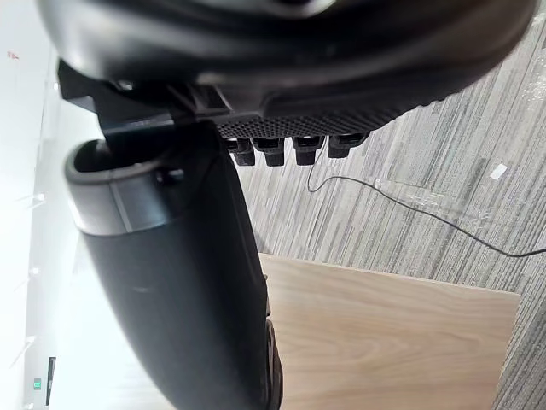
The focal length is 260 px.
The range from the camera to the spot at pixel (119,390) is 0.260 m.
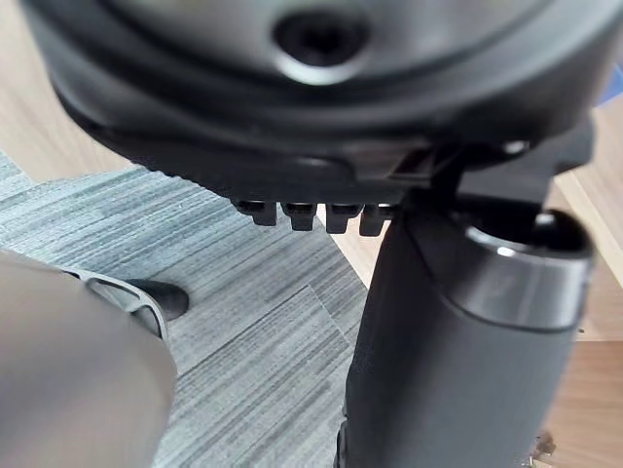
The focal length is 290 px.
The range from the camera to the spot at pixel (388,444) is 0.063 m.
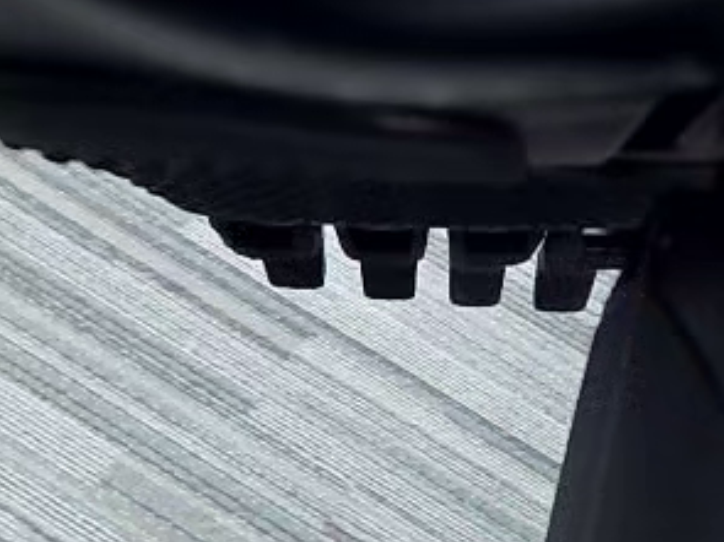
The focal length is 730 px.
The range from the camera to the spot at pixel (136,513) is 0.504 m.
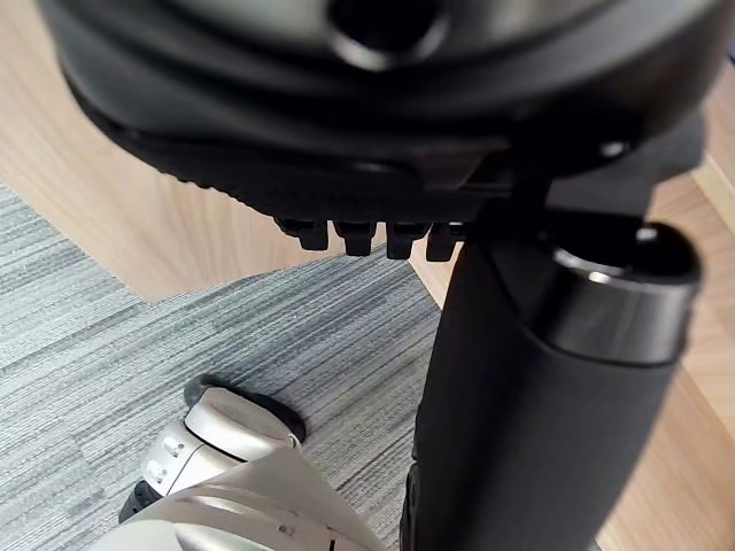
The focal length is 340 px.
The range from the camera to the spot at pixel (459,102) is 0.042 m.
